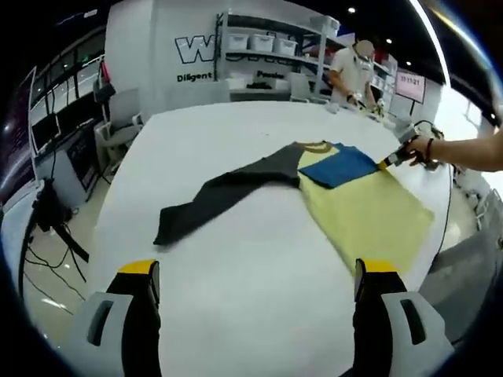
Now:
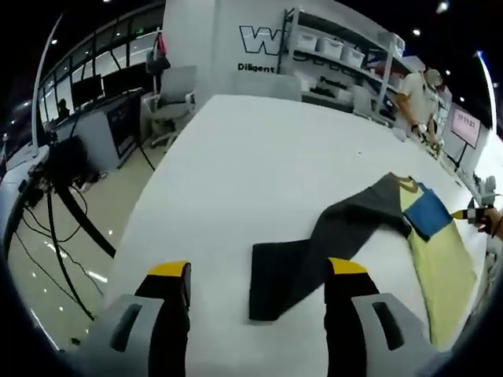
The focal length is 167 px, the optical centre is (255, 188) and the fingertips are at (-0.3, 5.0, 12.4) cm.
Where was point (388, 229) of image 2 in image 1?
[277, 185]
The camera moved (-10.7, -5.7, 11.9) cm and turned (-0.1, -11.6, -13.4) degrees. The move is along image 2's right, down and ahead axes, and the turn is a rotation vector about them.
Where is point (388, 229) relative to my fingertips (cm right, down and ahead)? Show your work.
In image 1: (277, 185)
Lens distortion: too large to triangulate
Depth by eye ≈ 20.3 cm
Right of the camera ≈ 21.8 cm
Down from the camera ≈ 6.7 cm
From the fingertips = (right, down, depth) − fingertips = (21.8, 6.7, 20.3) − (-0.3, 5.0, 12.4) = (22.1, 1.7, 7.9) cm
Between the fingers? no
